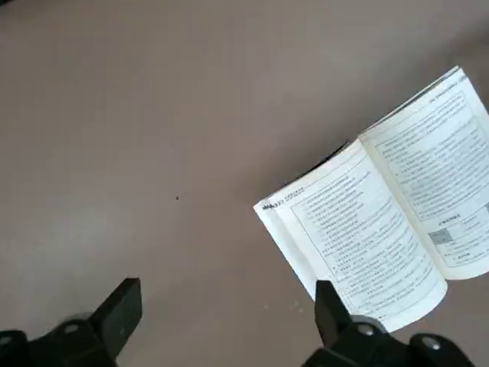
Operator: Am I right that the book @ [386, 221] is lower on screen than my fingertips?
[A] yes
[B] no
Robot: B
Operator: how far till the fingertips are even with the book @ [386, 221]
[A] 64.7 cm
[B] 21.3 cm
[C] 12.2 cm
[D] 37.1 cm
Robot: B
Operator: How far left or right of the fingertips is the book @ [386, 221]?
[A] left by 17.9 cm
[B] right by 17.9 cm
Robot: B
